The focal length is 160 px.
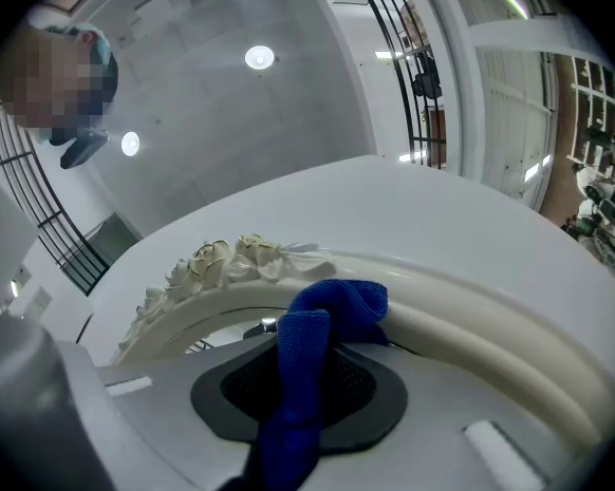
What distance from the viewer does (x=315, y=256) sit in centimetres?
14.2

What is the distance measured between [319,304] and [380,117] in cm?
429.1

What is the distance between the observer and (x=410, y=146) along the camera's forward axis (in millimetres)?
2301

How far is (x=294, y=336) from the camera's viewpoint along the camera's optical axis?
0.076m

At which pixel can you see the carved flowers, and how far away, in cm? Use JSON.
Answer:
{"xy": [223, 263], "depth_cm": 17.1}

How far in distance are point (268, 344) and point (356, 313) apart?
0.055m

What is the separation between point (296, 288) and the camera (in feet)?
0.414

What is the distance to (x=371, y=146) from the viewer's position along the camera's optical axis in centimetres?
332.4

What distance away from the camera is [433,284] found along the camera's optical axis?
0.087 meters

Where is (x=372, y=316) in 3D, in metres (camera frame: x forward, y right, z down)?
(0.090, 0.041, 0.043)

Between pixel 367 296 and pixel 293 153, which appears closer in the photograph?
pixel 367 296

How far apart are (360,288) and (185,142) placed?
156.21 inches

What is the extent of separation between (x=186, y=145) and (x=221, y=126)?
806 millimetres

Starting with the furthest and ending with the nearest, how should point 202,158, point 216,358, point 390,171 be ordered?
point 202,158
point 390,171
point 216,358

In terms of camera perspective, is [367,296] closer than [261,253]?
Yes

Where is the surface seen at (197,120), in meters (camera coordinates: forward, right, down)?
(2.260, -2.084, -2.429)

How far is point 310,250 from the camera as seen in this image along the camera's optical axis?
0.495ft

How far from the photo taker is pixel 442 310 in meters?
0.072
